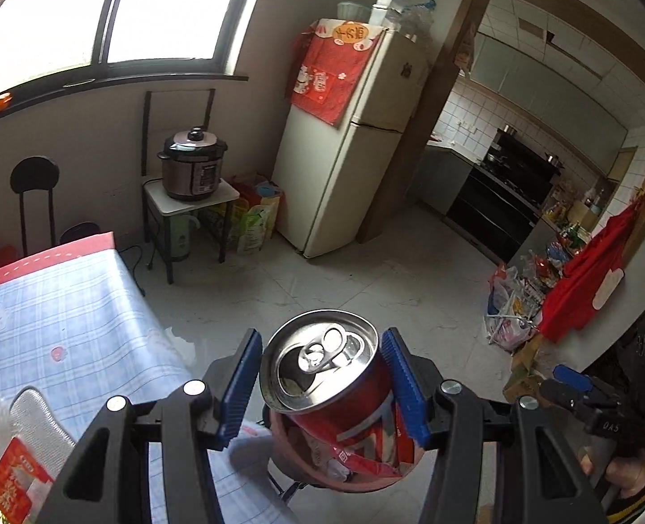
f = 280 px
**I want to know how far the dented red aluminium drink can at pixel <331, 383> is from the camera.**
Around 0.09 meters.

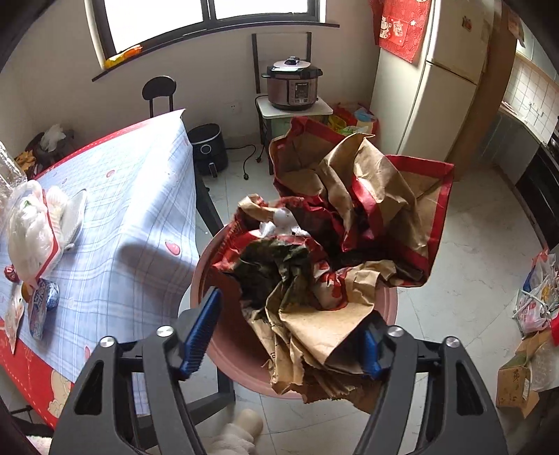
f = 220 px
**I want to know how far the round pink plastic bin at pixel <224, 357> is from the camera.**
Around 0.21 meters.

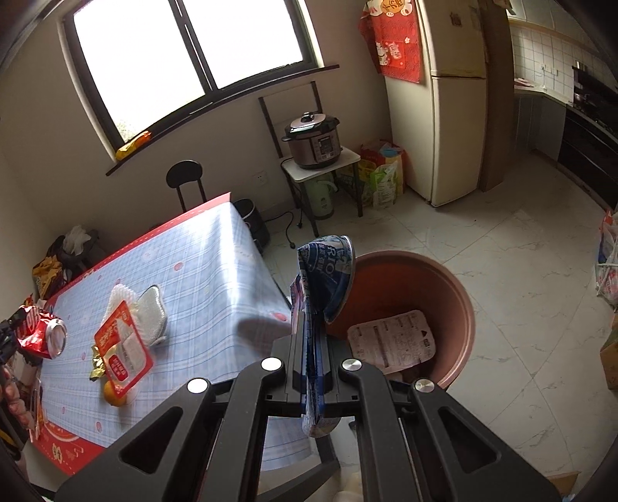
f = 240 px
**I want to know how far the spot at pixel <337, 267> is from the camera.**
Around 0.11 meters.

